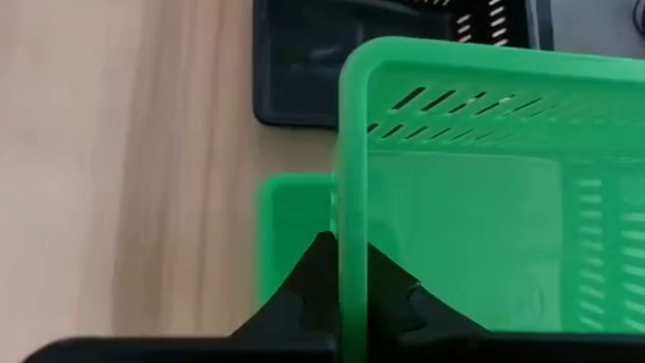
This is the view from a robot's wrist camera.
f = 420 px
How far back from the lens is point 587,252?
around 7in

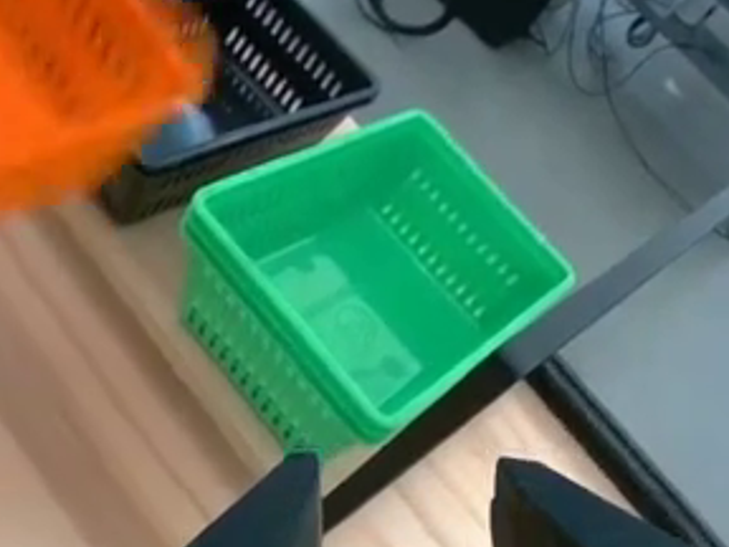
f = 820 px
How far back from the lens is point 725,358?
around 90in

